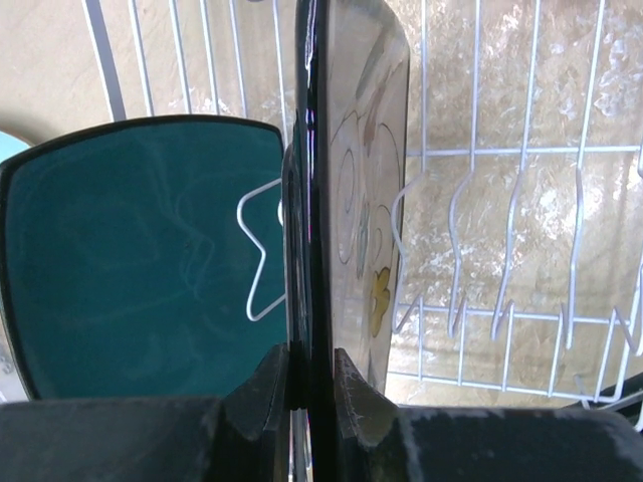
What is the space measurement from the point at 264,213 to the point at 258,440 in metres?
0.227

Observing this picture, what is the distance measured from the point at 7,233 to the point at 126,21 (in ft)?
0.747

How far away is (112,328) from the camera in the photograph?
21.3 centimetres

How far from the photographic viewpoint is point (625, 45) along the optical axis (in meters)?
0.248

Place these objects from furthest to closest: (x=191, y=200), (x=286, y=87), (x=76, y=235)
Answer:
(x=286, y=87) → (x=191, y=200) → (x=76, y=235)

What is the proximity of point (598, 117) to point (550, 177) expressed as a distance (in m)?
0.043

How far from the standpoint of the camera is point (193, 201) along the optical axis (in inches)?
9.51

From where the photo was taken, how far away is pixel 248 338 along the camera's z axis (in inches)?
11.45

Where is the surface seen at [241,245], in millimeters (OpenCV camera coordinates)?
(-50, 3, 274)

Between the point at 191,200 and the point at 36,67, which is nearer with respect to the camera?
the point at 191,200

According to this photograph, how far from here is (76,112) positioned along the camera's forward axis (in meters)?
0.367

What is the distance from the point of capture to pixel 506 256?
0.303m

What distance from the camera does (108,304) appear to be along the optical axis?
0.686 feet

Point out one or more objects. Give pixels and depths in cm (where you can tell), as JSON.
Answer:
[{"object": "teal plate", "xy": [136, 251], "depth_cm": 21.8}, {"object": "dark-rimmed patterned plate", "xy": [358, 151]}]

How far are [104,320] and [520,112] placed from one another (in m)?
0.267

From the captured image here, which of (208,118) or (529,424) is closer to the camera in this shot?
(529,424)

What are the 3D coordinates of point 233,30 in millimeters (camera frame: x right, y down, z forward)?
(-62, -149, 307)

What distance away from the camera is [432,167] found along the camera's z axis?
11.79 inches
